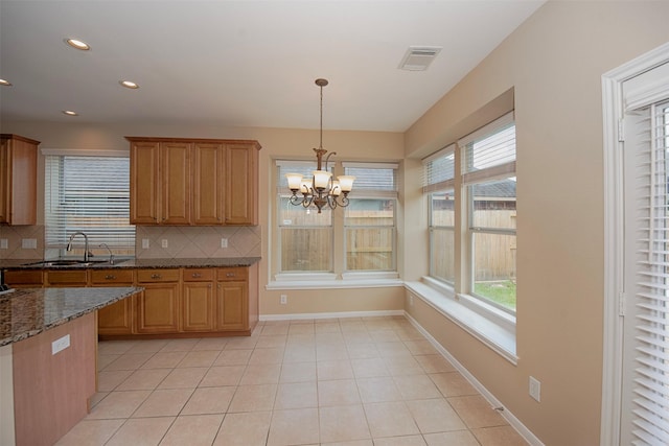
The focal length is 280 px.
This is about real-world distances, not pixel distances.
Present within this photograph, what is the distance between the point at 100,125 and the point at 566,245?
5.30 metres

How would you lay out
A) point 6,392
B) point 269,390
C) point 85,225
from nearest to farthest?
point 6,392, point 269,390, point 85,225

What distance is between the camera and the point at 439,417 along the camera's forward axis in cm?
205

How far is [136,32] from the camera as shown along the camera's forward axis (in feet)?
6.59

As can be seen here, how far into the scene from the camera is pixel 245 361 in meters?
2.88

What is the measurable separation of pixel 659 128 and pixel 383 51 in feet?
5.61

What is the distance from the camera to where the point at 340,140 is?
409cm

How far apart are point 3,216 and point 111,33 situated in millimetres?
3133

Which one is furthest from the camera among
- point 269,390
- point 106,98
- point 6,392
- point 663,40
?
point 106,98

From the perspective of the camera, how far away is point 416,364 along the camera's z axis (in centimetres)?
281

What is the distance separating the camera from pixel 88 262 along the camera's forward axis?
3.60m

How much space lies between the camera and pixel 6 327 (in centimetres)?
141

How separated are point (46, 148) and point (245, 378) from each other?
13.5ft

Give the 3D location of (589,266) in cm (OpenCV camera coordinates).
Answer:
(131, 23, 142)

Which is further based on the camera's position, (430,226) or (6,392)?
(430,226)

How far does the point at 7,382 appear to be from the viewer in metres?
1.52

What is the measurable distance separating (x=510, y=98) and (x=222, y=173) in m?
3.22

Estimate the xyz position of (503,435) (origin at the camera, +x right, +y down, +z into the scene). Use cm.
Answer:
(115, 145, 188)

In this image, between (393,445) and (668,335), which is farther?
(393,445)

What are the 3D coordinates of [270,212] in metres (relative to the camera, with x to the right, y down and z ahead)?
(-0.96, -0.16, 4.11)

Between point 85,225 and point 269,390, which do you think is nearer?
point 269,390

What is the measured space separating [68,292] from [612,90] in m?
3.63

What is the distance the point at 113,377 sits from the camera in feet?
8.52
